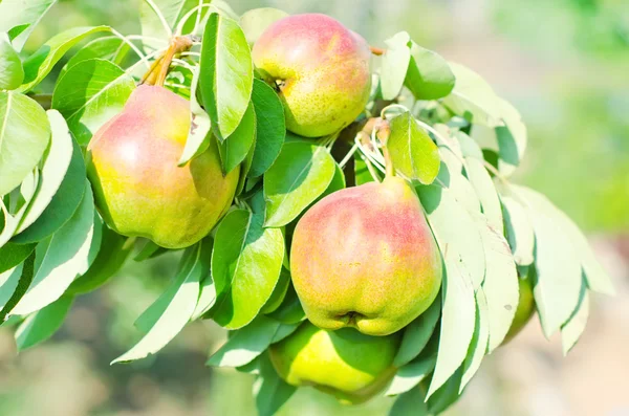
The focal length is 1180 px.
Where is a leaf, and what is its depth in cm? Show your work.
Location: (551, 263)
Edges: (538, 193), (562, 324)
Apparent span = √((562 − 538)² + (324 − 193)²) = 133 px
Real span ≈ 8.0 cm
Distance from the camera = focal length × real span / apparent span = 1180 × 8.0 / 133 = 71.0 cm
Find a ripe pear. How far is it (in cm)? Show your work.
Location: (155, 173)
Edges: (124, 108), (195, 242)
Apparent span = √((195 − 124)² + (242 − 108)²) = 152 px
Real span ≈ 7.5 cm
Distance from the camera = focal length × real span / apparent span = 1180 × 7.5 / 152 = 58.2 cm
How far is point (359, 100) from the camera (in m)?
0.651
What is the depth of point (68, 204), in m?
0.576
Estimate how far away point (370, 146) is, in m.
0.658
